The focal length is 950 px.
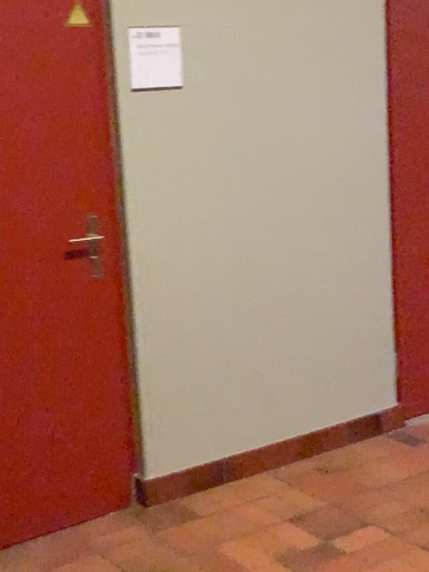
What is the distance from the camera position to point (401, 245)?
162 inches

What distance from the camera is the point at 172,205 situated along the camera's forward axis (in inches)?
134

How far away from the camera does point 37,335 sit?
3.20 meters

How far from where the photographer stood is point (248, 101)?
355 cm

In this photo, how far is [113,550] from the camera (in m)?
3.12

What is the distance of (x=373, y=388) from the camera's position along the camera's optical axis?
4.13 meters

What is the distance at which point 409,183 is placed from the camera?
4.11m

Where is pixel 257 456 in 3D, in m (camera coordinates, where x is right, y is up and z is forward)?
(0.17, -0.67, 3.78)

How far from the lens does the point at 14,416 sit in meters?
3.18

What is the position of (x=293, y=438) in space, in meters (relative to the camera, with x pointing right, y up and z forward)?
(0.31, -0.61, 3.89)

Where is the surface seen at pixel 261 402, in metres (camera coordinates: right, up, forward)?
(0.18, -0.45, 3.76)

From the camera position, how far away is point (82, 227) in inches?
128
